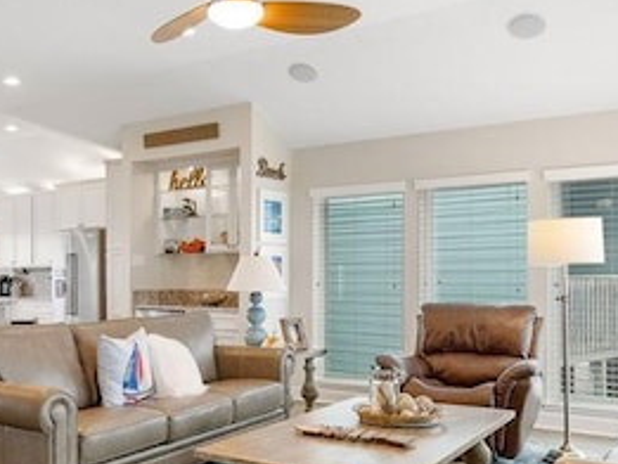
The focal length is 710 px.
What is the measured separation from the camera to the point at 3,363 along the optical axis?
3.37 meters

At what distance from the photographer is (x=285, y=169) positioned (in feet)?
23.4

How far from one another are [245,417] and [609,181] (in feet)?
11.9

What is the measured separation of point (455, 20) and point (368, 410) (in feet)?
9.72

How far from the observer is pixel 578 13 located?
16.4 feet

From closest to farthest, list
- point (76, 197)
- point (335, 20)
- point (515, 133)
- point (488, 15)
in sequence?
1. point (335, 20)
2. point (488, 15)
3. point (515, 133)
4. point (76, 197)

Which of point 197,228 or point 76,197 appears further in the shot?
point 76,197

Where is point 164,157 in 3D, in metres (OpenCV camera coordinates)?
(-1.46, -0.72, 7.04)

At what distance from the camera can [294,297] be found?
7.10 m

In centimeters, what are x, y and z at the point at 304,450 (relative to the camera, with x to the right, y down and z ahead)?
(-3, 89, 282)

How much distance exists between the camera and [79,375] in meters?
3.77

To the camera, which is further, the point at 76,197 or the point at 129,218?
the point at 76,197

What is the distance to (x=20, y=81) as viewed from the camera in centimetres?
624

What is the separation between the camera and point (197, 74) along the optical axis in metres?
6.16

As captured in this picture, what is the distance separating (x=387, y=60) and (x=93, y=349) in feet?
10.4

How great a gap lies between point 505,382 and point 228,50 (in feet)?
10.7

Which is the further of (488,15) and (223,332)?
(223,332)

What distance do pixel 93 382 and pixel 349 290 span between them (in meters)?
3.64

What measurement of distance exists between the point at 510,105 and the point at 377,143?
4.10ft

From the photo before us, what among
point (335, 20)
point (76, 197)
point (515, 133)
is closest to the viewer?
point (335, 20)

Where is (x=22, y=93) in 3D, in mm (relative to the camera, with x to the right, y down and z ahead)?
(-2733, -1302, 6625)

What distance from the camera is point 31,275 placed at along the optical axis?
10.2m

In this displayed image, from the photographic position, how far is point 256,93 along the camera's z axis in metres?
6.39
